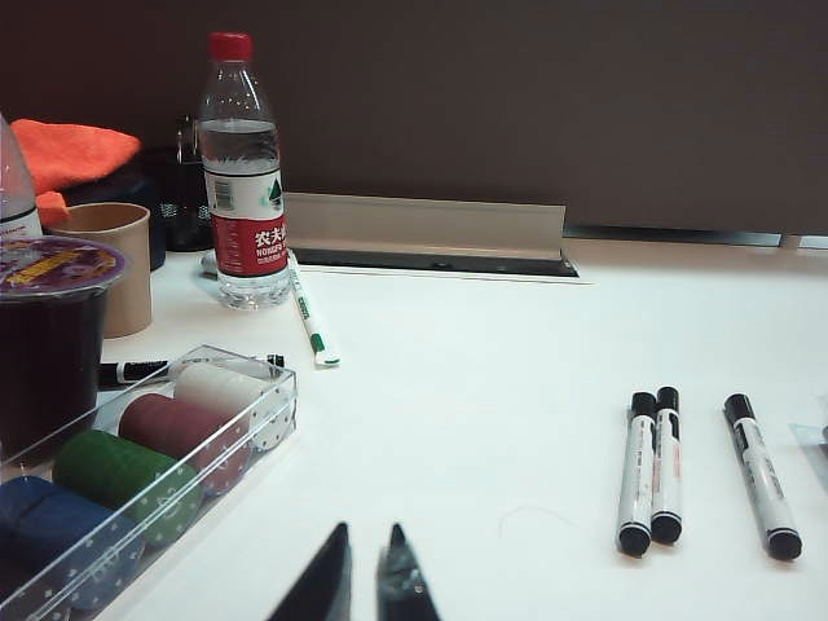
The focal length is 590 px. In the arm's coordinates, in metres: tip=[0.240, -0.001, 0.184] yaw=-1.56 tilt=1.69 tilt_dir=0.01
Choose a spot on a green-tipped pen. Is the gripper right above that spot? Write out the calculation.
Green-tipped pen: pixel (308, 311)
Going straight down, the gripper lands: below the image
Offset right in the image ≈ -0.096 m
Offset up in the image ≈ 0.411 m
Image right, in the arm's axes = (cos(yaw), sin(yaw)) = (cos(-1.56), sin(-1.56)) = (0.011, -1.000)
Image up, in the arm's axes = (-sin(yaw), cos(yaw)) = (1.000, 0.011)
Move = offset right × image right + offset up × image up = -0.096 × (0.011, -1.000) + 0.411 × (1.000, 0.011) = (0.410, 0.101) m
Target = tip + move = (0.240, -0.001) + (0.410, 0.101) = (0.650, 0.100) m
Distance to move = √(0.410² + 0.101²) = 0.422 m
Lined up (within 0.02 m)? 0.422 ≥ 0.02, so no
